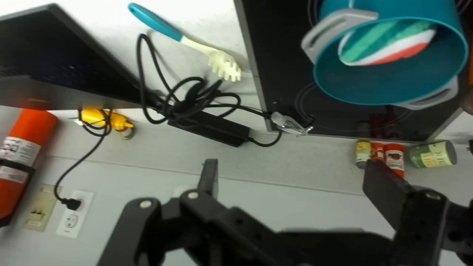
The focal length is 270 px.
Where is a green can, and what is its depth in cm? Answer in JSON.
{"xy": [434, 154], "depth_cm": 47.4}
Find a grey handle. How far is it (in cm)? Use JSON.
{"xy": [447, 91], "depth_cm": 24.5}
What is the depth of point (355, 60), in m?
0.207
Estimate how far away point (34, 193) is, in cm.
71.8
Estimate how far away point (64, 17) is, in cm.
37.9
